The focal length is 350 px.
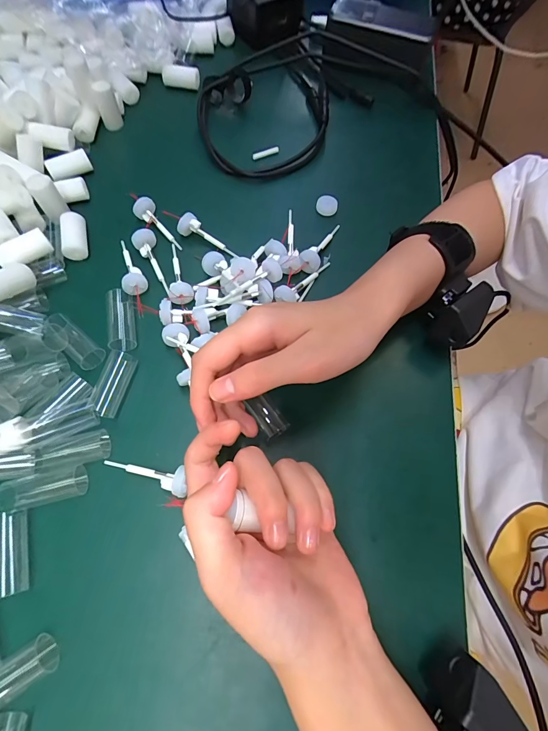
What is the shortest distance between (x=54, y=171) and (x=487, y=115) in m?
1.907

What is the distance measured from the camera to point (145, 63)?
15.43 inches

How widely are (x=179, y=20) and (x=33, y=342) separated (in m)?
0.433

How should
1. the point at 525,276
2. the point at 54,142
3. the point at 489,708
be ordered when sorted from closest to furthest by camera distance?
1. the point at 489,708
2. the point at 525,276
3. the point at 54,142

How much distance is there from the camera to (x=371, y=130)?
41.6 centimetres

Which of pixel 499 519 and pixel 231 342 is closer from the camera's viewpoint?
pixel 231 342

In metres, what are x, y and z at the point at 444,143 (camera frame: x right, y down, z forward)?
(0.217, -0.282, 0.446)

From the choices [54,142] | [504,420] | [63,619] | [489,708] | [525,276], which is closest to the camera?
[489,708]

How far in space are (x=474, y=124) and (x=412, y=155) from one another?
2270mm

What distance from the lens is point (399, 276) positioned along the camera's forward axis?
234 mm

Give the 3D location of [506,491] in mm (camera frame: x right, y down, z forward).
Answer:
(236, 129, 358)

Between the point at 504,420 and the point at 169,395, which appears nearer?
the point at 169,395

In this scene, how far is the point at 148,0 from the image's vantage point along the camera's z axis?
0.407 m

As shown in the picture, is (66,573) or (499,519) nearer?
(66,573)

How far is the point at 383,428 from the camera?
0.904ft

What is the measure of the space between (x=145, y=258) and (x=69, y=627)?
11.03 inches

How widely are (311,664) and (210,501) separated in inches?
3.00

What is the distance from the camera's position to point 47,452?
24.5 centimetres

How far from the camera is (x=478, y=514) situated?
0.361 m

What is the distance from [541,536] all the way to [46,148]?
581 mm

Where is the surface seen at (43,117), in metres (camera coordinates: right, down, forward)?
(-0.225, -0.242, 0.344)

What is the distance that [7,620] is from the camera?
21.5cm

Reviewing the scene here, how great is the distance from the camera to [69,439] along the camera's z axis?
0.823 feet
